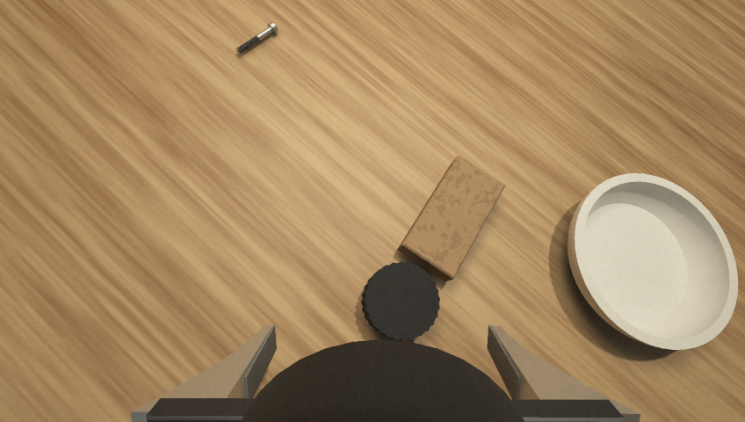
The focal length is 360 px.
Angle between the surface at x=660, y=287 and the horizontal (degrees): 0
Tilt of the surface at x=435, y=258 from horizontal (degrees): 2
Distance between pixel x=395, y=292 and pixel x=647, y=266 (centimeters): 12.7
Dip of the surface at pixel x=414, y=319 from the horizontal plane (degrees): 0
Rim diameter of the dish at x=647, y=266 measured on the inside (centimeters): 7.1
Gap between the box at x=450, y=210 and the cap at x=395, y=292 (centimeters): 0.5
